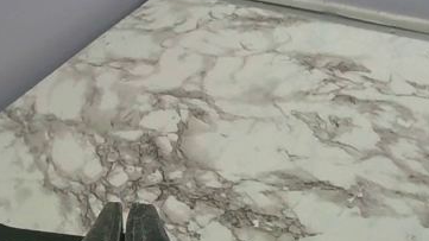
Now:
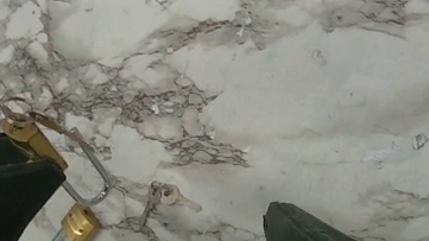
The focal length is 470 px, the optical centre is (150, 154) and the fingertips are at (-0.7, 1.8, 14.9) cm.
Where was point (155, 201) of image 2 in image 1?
out of view
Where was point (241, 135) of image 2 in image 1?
out of view
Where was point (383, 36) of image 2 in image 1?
out of view
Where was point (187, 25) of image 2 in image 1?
[306, 178]
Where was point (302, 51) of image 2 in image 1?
[399, 231]
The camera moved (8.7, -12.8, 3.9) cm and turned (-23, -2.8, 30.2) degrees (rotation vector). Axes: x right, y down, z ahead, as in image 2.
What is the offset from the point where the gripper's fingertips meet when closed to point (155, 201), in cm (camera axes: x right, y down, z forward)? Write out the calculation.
In image 1: out of view, so can't triangulate
Depth: about 35.4 cm
Right of the camera = (x - centre x) * depth / focal length = (155 - 150) * 35.4 / 470 = 0.4 cm
Down from the camera = (y - centre y) * depth / focal length = (201 - 154) * 35.4 / 470 = 3.5 cm
From the fingertips = (right, down, depth) - fingertips = (0.4, 3.5, 35.4) - (-0.7, 1.8, 14.9) = (1.1, 1.7, 20.5) cm
Between the fingers? no
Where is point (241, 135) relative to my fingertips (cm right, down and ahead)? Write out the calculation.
In image 1: out of view, so can't triangulate
Depth: about 32.2 cm
Right of the camera = (x - centre x) * depth / focal length = (241 - 150) * 32.2 / 470 = 6.2 cm
Down from the camera = (y - centre y) * depth / focal length = (135 - 154) * 32.2 / 470 = -1.3 cm
From the fingertips = (right, down, depth) - fingertips = (6.2, -1.3, 32.2) - (-0.7, 1.8, 14.9) = (6.9, -3.1, 17.3) cm
Between the fingers? no
